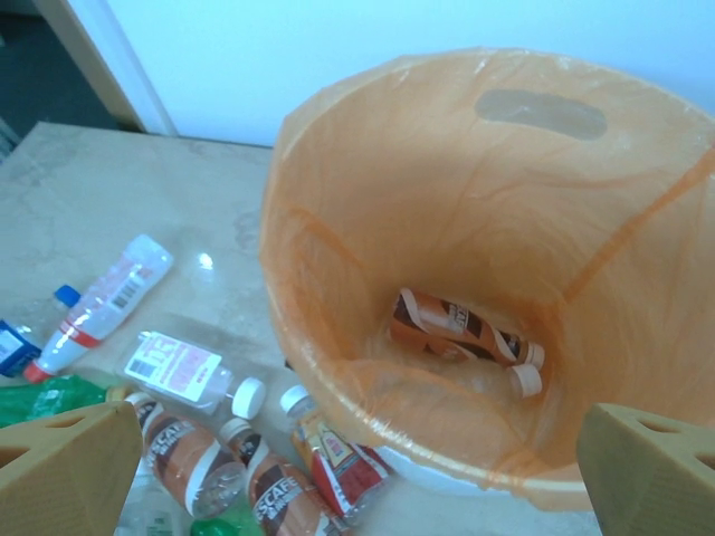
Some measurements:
The separation between the fingertips and the white cap located at 249,396 measures 14.9 inches.
With the gripper as reference, the brown Nescafe bottle located at 288,507 sits to the left.
In the pointing direction, the distance still to close between the jaws and the bin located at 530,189 is 11.2 inches.
Relative to my fingers, the bin is on my right.
